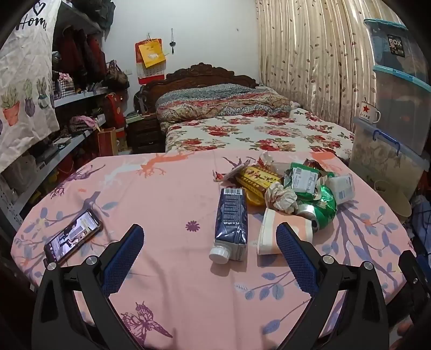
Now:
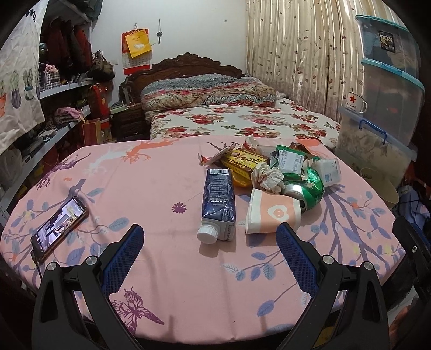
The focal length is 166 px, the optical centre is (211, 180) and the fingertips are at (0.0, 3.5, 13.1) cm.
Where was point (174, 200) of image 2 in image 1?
[187, 218]
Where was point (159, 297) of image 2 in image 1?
[170, 313]
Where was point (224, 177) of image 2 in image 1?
[237, 198]
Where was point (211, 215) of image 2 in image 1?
[223, 237]
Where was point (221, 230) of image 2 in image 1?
[233, 251]
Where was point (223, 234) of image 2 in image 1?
[234, 255]
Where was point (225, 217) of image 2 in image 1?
[237, 239]
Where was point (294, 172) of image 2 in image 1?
[307, 192]
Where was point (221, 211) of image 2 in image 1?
[234, 233]
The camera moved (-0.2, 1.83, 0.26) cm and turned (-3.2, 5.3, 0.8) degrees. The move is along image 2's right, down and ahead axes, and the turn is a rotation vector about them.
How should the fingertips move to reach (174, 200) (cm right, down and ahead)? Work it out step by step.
Same point in image 1: (187, 218)
Lens distortion: small
With the camera's turn undone = (187, 218) rotated by (3.2, -5.3, -0.8) degrees = (172, 209)
Disparity in y = 209 - 200 = 9 px, too small to triangulate
Depth by eye ≈ 30.8 cm
Right of the camera ≈ -7.1 cm
Down from the camera ≈ 3.7 cm
Offset = (right, down, depth) - fingertips = (-7.1, 3.7, 30.8) - (0.0, 3.5, 13.1) = (-7.1, 0.2, 17.7) cm
Would the fingertips close on that exact spot? no
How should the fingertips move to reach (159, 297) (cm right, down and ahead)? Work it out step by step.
Same point in image 1: (170, 313)
Lens distortion: too large to triangulate
Depth by eye ≈ 16.3 cm
Right of the camera ≈ -6.6 cm
Down from the camera ≈ 14.8 cm
Offset = (right, down, depth) - fingertips = (-6.6, 14.8, 16.3) - (0.0, 3.5, 13.1) = (-6.6, 11.3, 3.2) cm
Would the fingertips close on that exact spot? no
